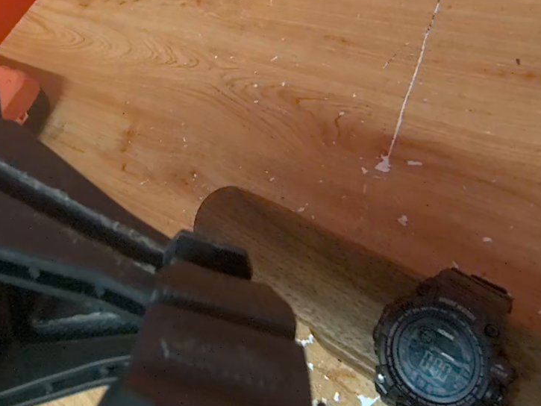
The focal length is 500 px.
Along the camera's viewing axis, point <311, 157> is 41.5 cm out.
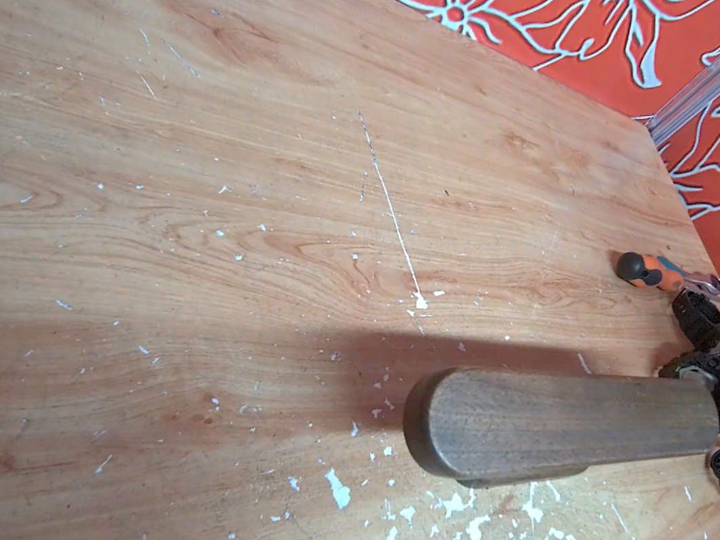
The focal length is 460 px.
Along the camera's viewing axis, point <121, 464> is 21.7 cm out.
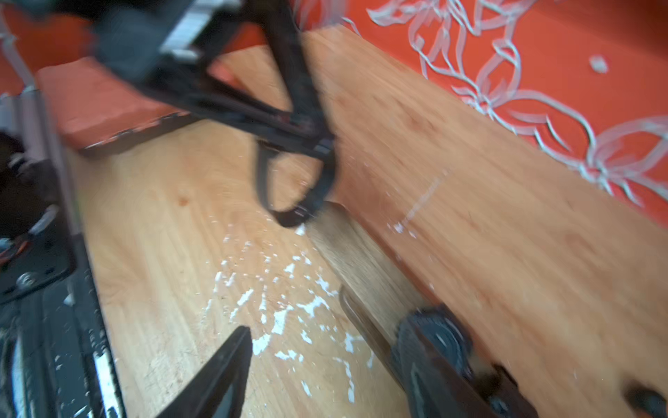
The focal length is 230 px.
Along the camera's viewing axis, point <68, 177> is 34.0 cm out.
